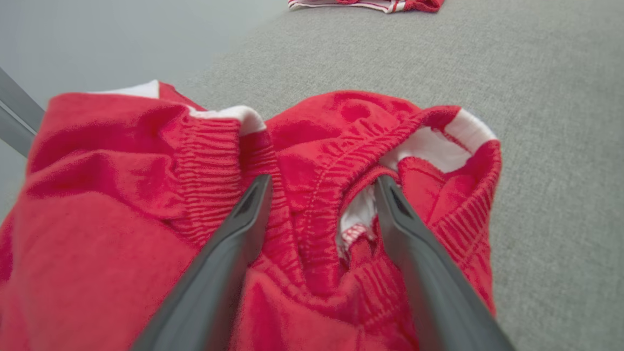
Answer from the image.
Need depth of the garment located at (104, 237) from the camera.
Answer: ~3.3 in
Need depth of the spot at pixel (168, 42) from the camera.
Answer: ~21.7 in
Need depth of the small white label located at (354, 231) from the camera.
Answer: ~3.9 in
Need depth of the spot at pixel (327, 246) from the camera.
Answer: ~3.8 in
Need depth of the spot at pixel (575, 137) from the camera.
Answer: ~5.7 in
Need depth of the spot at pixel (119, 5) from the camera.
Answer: ~18.0 in
